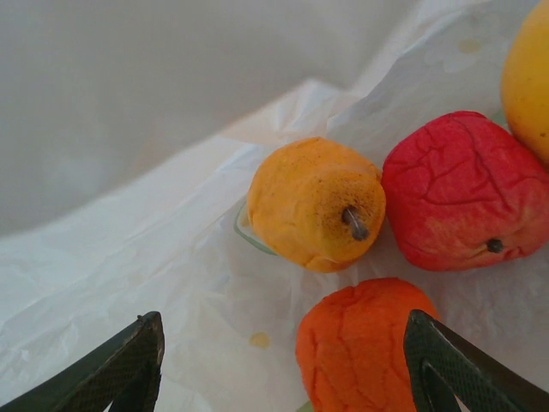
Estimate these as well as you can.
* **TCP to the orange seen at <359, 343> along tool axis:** 0.016 metres
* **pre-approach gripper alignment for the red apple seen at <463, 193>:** 0.062 metres right; 0.026 metres up
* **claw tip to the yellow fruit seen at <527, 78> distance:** 0.110 metres
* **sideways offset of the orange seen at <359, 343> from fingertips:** 0.027 metres right
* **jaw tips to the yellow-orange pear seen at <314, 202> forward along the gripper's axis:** 0.052 metres
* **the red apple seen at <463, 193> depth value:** 0.116 metres
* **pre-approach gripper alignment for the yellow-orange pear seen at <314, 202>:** 0.012 metres right; 0.015 metres up
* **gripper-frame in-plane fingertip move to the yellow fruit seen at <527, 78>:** 0.078 metres right; 0.063 metres up
